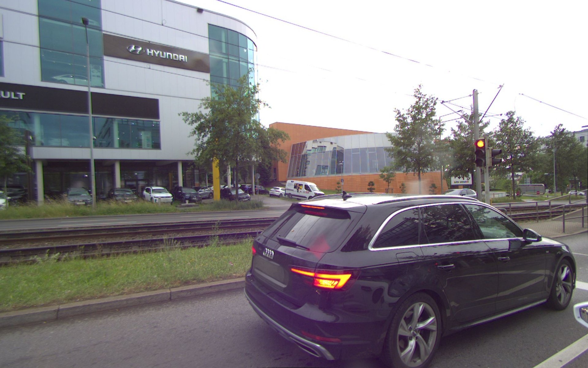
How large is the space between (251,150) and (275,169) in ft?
136

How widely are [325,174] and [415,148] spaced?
2225 centimetres

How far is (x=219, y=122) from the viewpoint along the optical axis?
2754 cm

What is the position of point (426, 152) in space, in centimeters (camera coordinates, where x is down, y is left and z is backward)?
(-376, -1515, -3503)

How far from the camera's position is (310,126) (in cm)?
6955

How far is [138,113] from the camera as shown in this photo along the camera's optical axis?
30.9m

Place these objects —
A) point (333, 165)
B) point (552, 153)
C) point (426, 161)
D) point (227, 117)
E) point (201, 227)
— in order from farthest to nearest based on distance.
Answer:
1. point (333, 165)
2. point (552, 153)
3. point (426, 161)
4. point (227, 117)
5. point (201, 227)

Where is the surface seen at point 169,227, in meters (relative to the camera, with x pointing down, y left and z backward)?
(1.54, 5.00, -11.86)

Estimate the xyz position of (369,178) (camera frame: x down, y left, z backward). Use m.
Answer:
(-1.43, -13.12, -53.90)

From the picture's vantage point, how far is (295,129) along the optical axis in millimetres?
67014

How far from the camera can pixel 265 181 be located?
6401 cm

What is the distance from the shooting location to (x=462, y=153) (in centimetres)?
4364

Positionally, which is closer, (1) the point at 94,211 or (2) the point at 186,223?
(2) the point at 186,223

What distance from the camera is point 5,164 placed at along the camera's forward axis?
18.6 m

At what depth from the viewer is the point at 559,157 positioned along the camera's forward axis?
6315 cm

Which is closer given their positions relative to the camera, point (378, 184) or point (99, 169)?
point (99, 169)

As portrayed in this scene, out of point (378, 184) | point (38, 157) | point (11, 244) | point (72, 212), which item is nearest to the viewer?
point (11, 244)

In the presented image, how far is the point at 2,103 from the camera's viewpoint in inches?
995

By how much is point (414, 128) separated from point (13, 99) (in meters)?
40.0

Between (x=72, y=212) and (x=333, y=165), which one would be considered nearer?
(x=72, y=212)

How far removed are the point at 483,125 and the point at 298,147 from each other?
35.9 meters

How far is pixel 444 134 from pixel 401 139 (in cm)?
542

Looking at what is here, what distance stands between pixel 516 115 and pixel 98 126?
59084 millimetres
